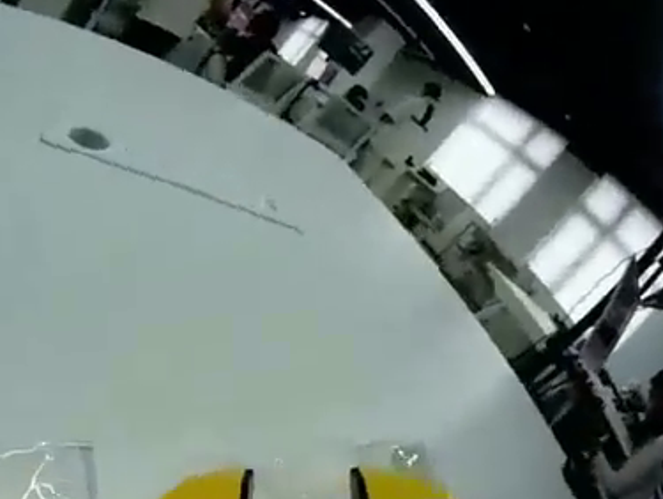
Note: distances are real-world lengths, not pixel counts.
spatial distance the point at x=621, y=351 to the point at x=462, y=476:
435 cm
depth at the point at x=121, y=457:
11 cm
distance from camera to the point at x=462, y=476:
26 cm
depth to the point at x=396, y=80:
623 cm
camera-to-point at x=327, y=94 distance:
344 cm
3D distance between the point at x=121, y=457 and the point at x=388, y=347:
27 cm
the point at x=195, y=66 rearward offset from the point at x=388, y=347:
221 cm
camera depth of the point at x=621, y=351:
314 cm
